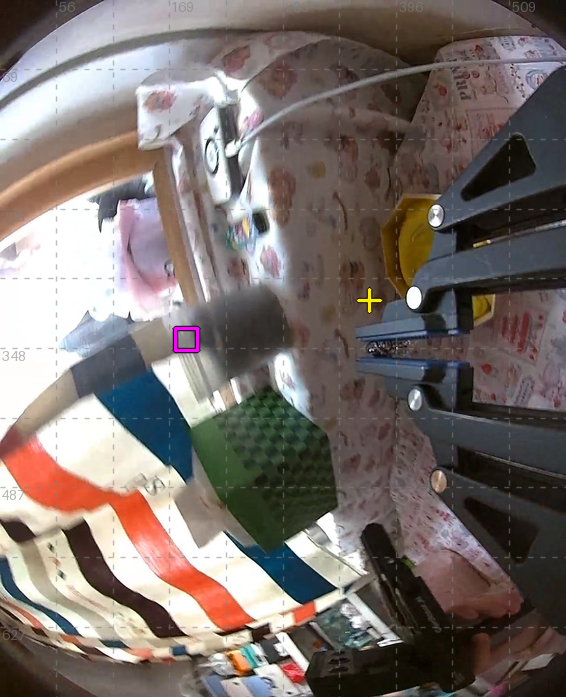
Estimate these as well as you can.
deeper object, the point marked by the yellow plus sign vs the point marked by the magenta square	point marked by the yellow plus sign
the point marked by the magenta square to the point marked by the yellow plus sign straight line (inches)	7.2
